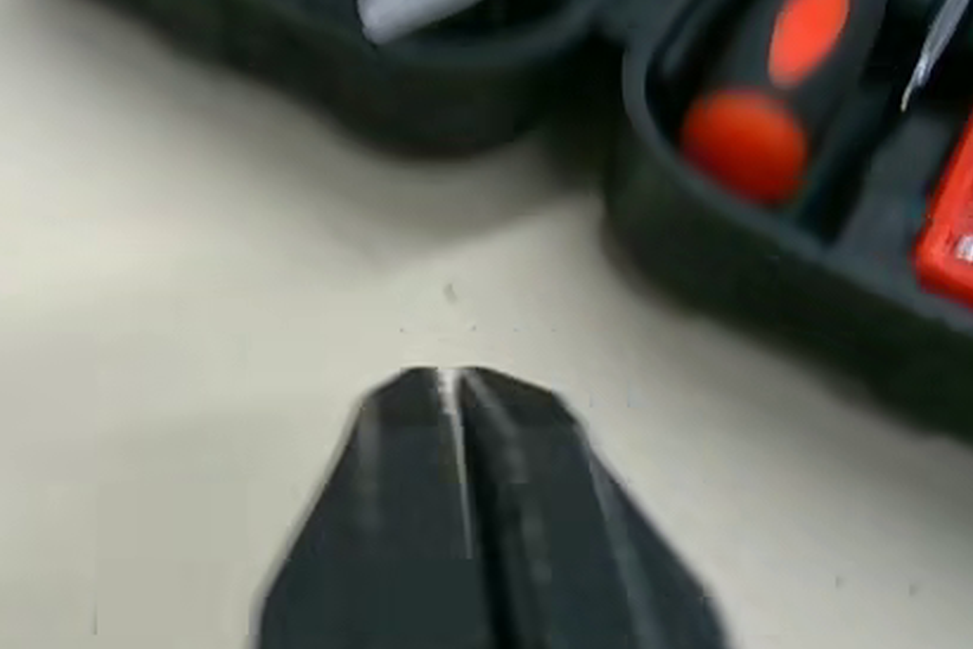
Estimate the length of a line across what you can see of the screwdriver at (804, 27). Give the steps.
True span ≈ 2.2 cm
Edges: (759, 1), (865, 62)
Span in the image = √((865 − 759)² + (62 − 1)²) = 122 px
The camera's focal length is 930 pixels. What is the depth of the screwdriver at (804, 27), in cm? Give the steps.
Distance from the camera = focal length × true span / span in the image = 930 × 2.2 / 122 = 16.8 cm
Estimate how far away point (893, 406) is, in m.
0.15
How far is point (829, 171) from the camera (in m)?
0.17
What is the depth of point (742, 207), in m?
0.14
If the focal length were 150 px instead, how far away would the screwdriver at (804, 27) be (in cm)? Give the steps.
Distance from the camera = focal length × true span / span in the image = 150 × 2.2 / 122 = 2.7 cm
